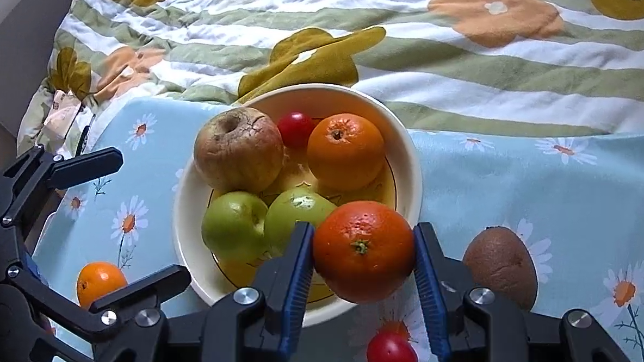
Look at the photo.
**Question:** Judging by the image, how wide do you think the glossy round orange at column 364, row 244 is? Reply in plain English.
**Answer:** Width-wise, the glossy round orange at column 364, row 244 comes in at 3.4 centimeters.

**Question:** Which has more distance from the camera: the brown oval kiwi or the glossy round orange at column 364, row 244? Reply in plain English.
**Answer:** As for the glossy round orange at column 364, row 244 and the brown oval kiwi, the farther away is the brown oval kiwi.

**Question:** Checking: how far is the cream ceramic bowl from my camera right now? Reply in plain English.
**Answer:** From the viewpoint of this photo, the cream ceramic bowl is 28.6 centimeters away.

